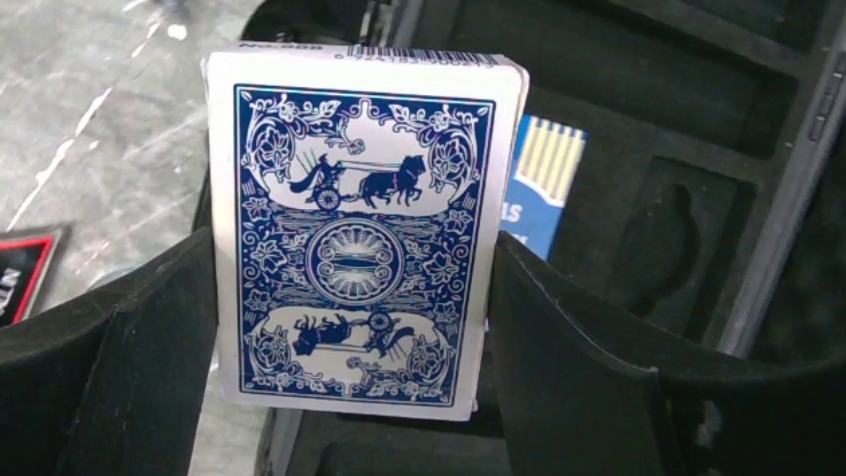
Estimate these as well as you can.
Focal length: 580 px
> the blue card deck at x=359, y=140, width
Options: 2.6 cm | 4.1 cm | 6.3 cm
6.3 cm
> Let me know the depth of the blue card deck at x=359, y=140.
Options: 12.3 cm | 20.5 cm
12.3 cm
